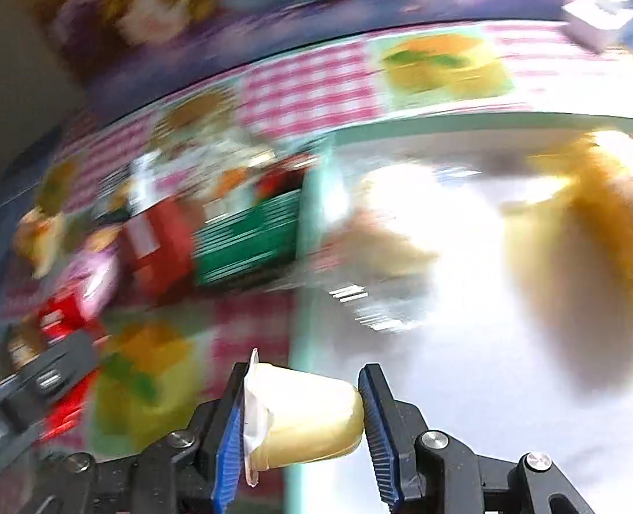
Pick the farther one: the spot at pixel (179, 132) or the spot at pixel (240, 224). Answer: The spot at pixel (179, 132) is farther.
Next: the spot at pixel (494, 473) or the spot at pixel (441, 36), which is closer to the camera? Answer: The spot at pixel (494, 473), I think.
Estimate how far from the lens the spot at pixel (352, 134) is. Answer: Approximately 0.216 m.
What's the distance from my viewpoint to the spot at pixel (512, 81)? Answer: I'd say 0.230 m.
How far is the spot at pixel (581, 216) from me, looking through this camera? Answer: About 0.170 m.
